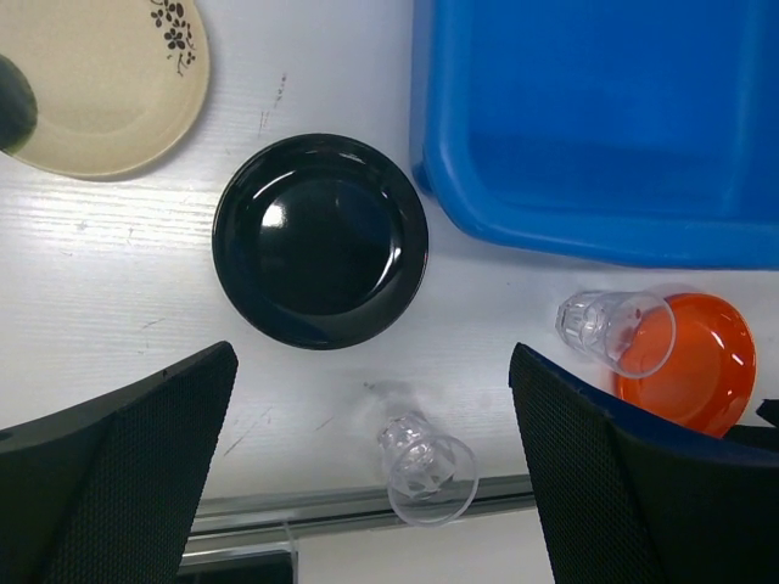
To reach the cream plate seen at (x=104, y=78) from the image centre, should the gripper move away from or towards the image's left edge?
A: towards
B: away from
A

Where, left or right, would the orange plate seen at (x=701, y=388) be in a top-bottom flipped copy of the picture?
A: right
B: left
A

